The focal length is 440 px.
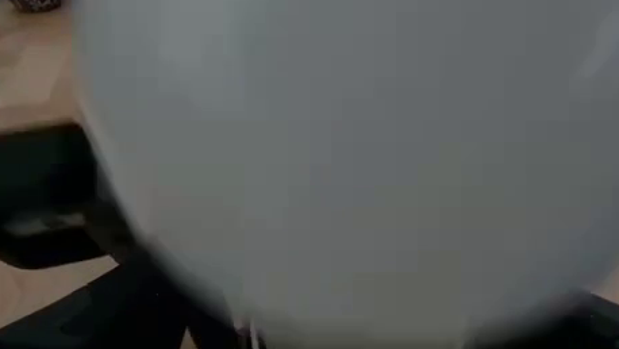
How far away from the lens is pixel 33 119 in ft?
0.935

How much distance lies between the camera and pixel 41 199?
0.111 meters

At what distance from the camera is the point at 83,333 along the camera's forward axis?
5.8 centimetres

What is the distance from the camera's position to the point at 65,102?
301mm

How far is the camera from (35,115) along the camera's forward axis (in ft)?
0.948

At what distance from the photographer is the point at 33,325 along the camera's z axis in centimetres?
5.9

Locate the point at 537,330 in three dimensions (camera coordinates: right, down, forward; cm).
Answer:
(3.6, 2.5, 7.3)

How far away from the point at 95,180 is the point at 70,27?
34.3cm

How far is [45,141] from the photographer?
4.53 inches

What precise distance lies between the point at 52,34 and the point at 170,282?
0.388 metres

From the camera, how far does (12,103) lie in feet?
0.984

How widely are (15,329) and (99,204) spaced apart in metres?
0.063

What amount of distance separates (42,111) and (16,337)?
288 mm

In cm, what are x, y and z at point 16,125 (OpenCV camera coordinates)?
(-19.9, -3.4, 28.1)

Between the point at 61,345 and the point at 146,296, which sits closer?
the point at 61,345

